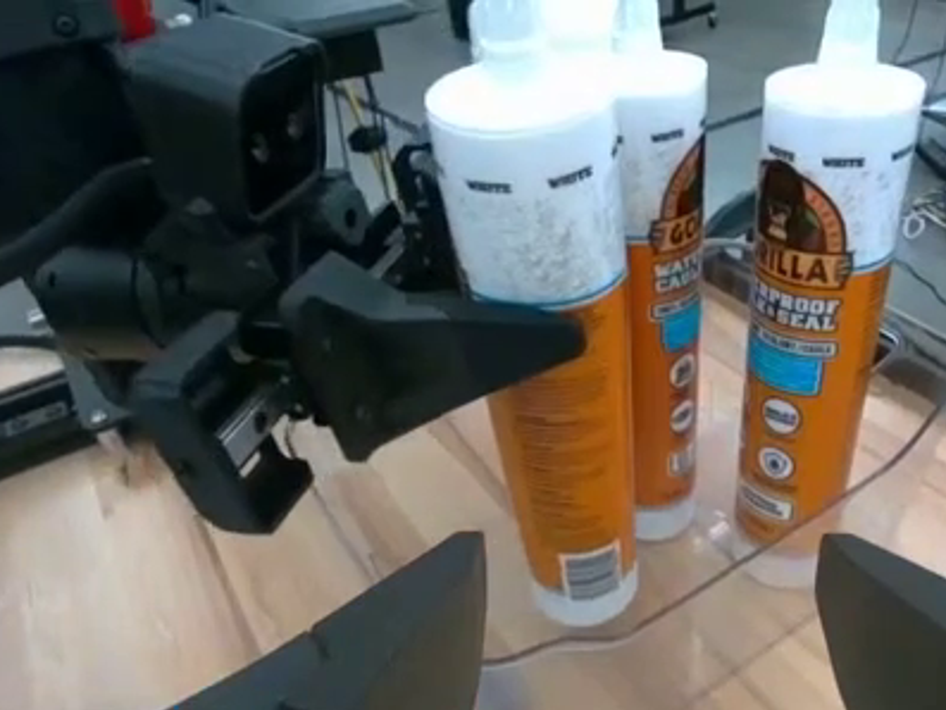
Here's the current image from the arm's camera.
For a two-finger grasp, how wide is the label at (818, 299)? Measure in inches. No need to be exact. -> Approx. 2 in.
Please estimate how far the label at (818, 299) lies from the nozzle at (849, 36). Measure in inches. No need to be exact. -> Approx. 3 in.
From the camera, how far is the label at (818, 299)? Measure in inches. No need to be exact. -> Approx. 10 in.
